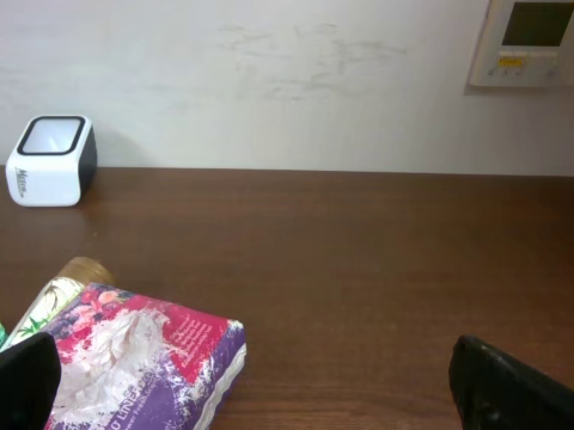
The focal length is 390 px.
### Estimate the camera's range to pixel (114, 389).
It's 7.8 in away.

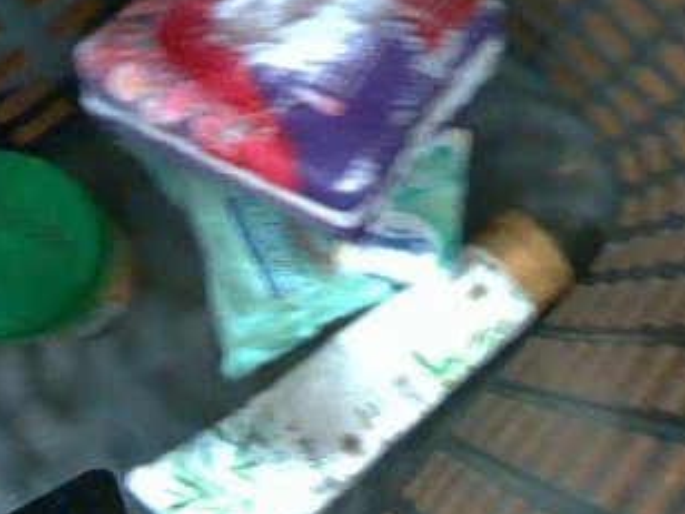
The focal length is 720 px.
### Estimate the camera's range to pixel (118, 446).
It's 14.1 in away.

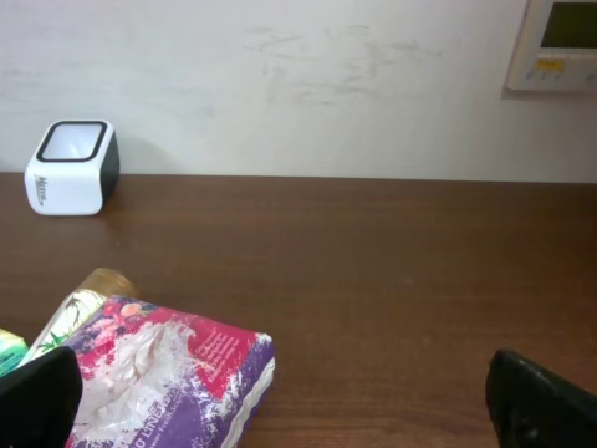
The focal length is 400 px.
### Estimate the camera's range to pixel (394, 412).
It's 11.1 in away.

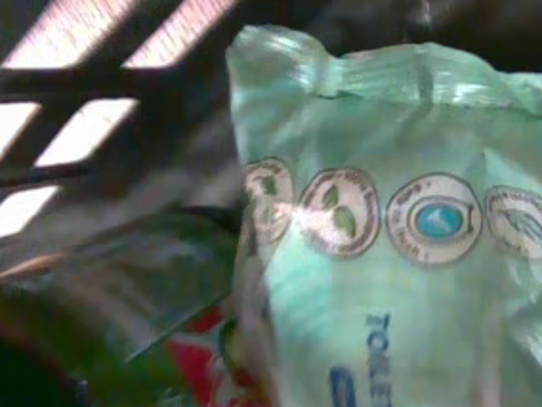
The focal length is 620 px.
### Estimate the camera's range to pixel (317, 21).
It's 5.4 in away.

